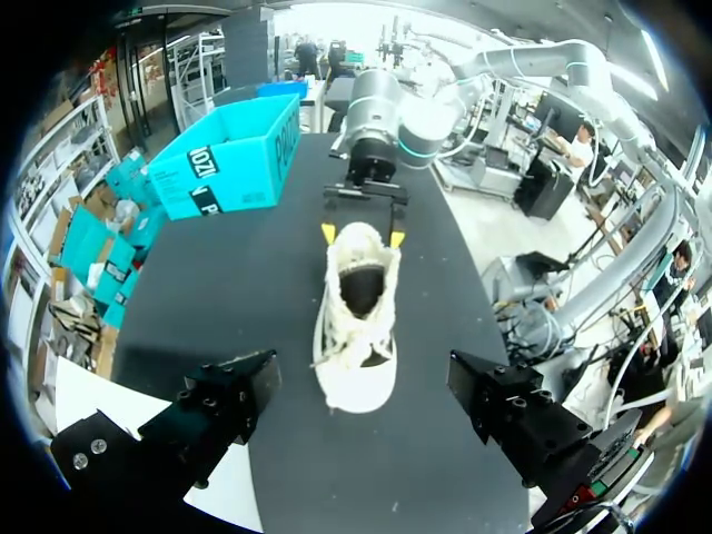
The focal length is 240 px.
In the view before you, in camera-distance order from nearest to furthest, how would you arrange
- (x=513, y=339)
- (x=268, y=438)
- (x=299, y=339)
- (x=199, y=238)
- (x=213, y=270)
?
(x=268, y=438) → (x=299, y=339) → (x=213, y=270) → (x=199, y=238) → (x=513, y=339)

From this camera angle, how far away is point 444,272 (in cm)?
39.4

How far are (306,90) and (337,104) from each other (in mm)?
318

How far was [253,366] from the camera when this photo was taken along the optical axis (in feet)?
0.259

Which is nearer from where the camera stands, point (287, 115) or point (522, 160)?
point (287, 115)

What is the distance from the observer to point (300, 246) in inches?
15.44

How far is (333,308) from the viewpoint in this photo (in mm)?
242

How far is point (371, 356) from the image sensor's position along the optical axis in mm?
238

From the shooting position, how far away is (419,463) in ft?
0.710

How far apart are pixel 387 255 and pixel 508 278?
952 millimetres

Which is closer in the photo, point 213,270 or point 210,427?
point 210,427

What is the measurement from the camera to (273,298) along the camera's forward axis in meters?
0.331

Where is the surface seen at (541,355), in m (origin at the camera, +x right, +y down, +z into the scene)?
(0.828, 0.379, 0.809)

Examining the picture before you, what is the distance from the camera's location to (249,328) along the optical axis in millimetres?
299

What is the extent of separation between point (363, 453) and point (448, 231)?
42.2 cm

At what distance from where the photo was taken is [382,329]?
24.1cm

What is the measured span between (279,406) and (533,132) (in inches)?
101.69

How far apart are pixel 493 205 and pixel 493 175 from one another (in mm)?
294

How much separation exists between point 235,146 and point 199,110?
7.738ft

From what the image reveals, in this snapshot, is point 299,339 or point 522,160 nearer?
point 299,339

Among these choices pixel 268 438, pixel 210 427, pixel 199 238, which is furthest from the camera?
pixel 199 238

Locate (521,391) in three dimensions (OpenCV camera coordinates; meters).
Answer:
(0.055, 0.041, 0.060)

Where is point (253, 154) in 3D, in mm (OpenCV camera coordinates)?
(-188, -206, 336)
